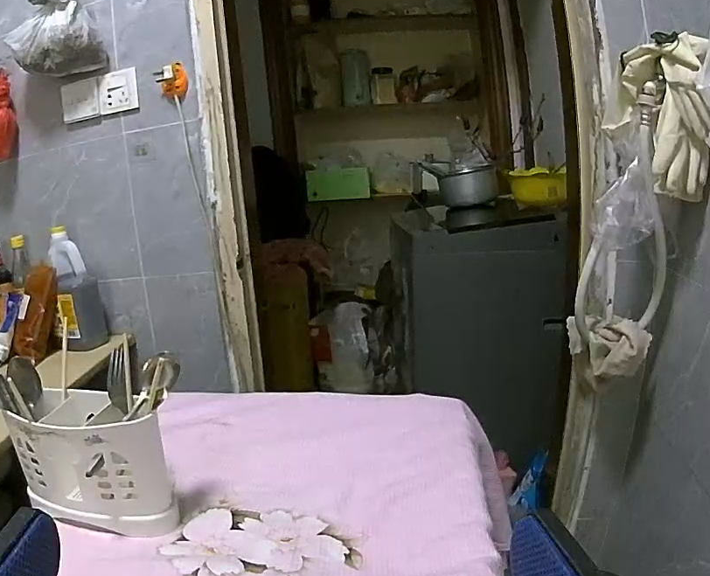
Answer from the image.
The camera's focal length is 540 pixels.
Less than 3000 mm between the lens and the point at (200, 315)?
yes

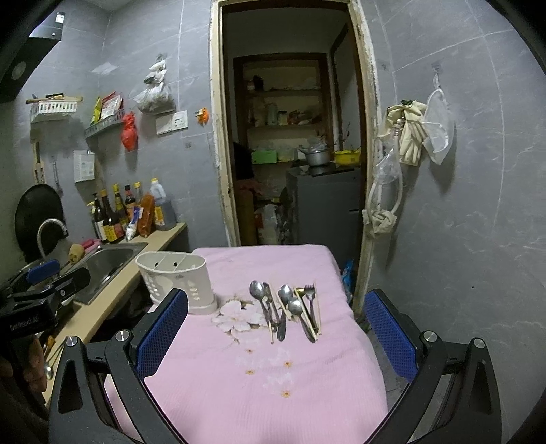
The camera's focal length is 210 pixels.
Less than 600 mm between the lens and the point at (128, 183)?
no

